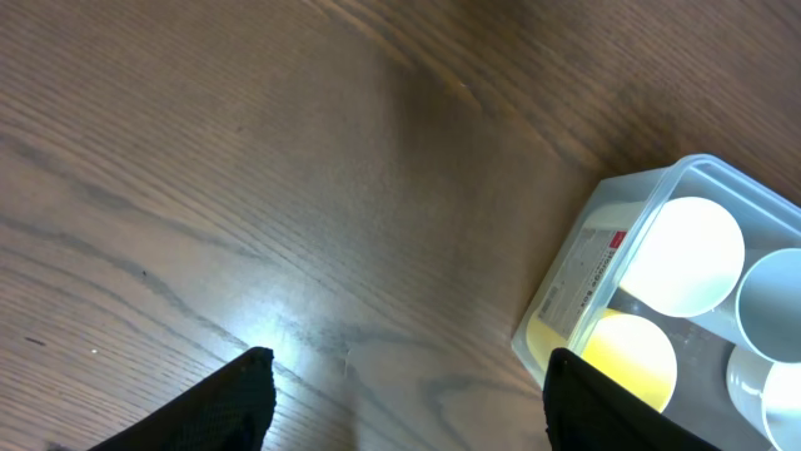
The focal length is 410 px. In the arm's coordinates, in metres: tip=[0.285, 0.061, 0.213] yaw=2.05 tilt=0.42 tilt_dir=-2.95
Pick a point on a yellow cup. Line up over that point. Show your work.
Yellow cup: at (630, 351)
Where the gripper would land: (365, 254)
Offset right in the picture ≈ 0.164 m
Offset up in the picture ≈ -0.051 m
Picture right, in the arm's axes = (cos(yaw), sin(yaw)) = (cos(2.05), sin(2.05)) = (-0.461, 0.887)
Picture up, in the arm's axes = (-sin(yaw), cos(yaw)) = (-0.887, -0.461)
Move = offset right × picture right + offset up × picture up = 0.164 × (-0.461, 0.887) + (-0.051) × (-0.887, -0.461) = (-0.030, 0.169) m
Goal = tip + move = (0.285, 0.061) + (-0.030, 0.169) = (0.255, 0.230) m
Length of the move = √((-0.030)² + 0.169²) = 0.172 m
Lined up to begin with (within 0.02 m)? 0.172 ≥ 0.02, so no
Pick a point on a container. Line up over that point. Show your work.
Container: at (580, 290)
Where the gripper would land: (365, 254)
Offset right in the picture ≈ 0.138 m
Offset up in the picture ≈ -0.016 m
Picture right, in the arm's axes = (cos(yaw), sin(yaw)) = (cos(2.05), sin(2.05)) = (-0.461, 0.887)
Picture up, in the arm's axes = (-sin(yaw), cos(yaw)) = (-0.887, -0.461)
Move = offset right × picture right + offset up × picture up = 0.138 × (-0.461, 0.887) + (-0.016) × (-0.887, -0.461) = (-0.049, 0.130) m
Goal = tip + move = (0.285, 0.061) + (-0.049, 0.130) = (0.236, 0.191) m
Length of the move = √((-0.049)² + 0.130²) = 0.139 m
Lined up to begin with (within 0.02 m)? 0.139 ≥ 0.02, so no
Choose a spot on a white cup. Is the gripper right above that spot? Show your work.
White cup: at (764, 382)
Where the gripper would land: (365, 254)
Offset right in the picture ≈ 0.300 m
Offset up in the picture ≈ -0.093 m
Picture right, in the arm's axes = (cos(yaw), sin(yaw)) = (cos(2.05), sin(2.05)) = (-0.461, 0.887)
Picture up, in the arm's axes = (-sin(yaw), cos(yaw)) = (-0.887, -0.461)
Move = offset right × picture right + offset up × picture up = 0.300 × (-0.461, 0.887) + (-0.093) × (-0.887, -0.461) = (-0.056, 0.309) m
Goal = tip + move = (0.285, 0.061) + (-0.056, 0.309) = (0.229, 0.370) m
Length of the move = √((-0.056)² + 0.309²) = 0.314 m
Lined up (within 0.02 m)? 0.314 ≥ 0.02, so no
